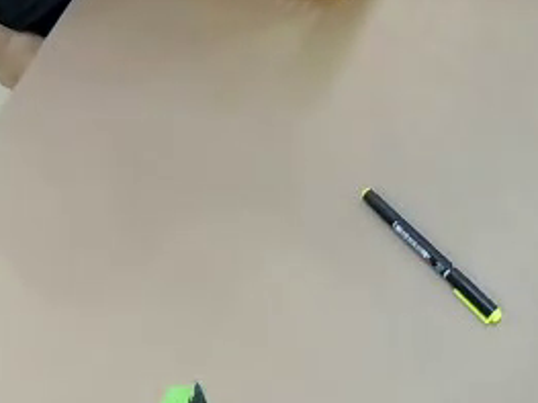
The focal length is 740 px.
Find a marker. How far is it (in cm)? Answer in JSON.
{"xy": [408, 234], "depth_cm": 52.1}
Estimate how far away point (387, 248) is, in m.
0.524
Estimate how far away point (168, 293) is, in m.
0.522
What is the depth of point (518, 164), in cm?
54.4
